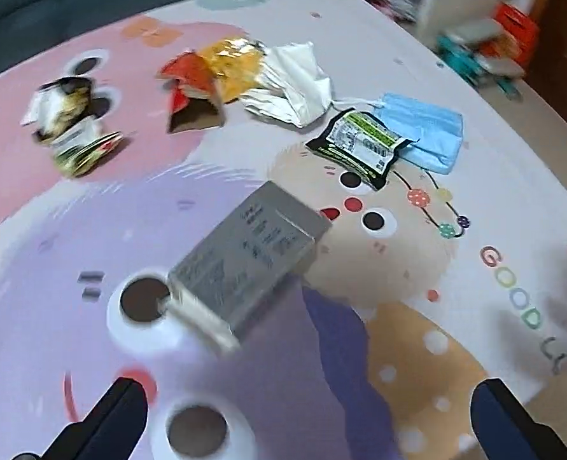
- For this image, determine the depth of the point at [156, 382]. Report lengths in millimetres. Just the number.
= 236
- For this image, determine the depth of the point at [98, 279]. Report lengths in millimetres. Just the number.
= 276
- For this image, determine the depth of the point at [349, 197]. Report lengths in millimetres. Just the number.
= 321
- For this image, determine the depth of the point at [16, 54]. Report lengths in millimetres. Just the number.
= 1019
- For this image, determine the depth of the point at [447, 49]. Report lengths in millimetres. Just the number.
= 1477
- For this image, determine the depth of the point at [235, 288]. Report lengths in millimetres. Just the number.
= 251
